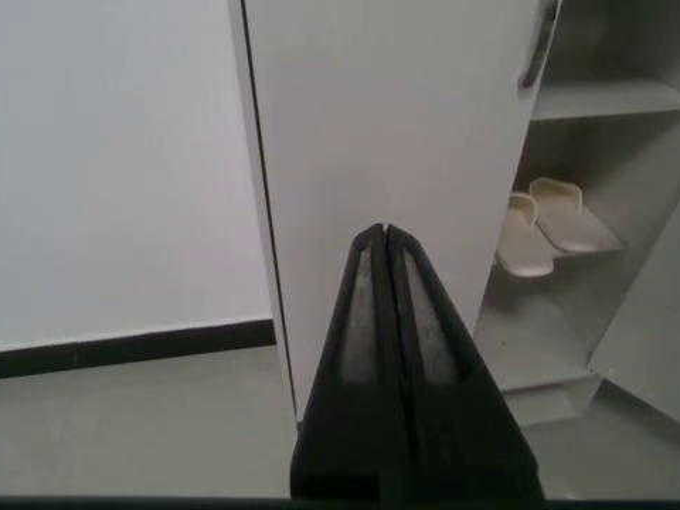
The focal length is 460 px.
**What's the camera's distance to pixel column 509, row 88 (cm)? Leave out the unit.**
40.3

**How much greater is the camera distance to pixel column 186, row 284 than to pixel column 95, row 33 (cm)? Leave out the unit.**
26.0

**Along the viewing direction, how far away is pixel column 473, row 225 (cm)? Leave out the unit.**
49.9

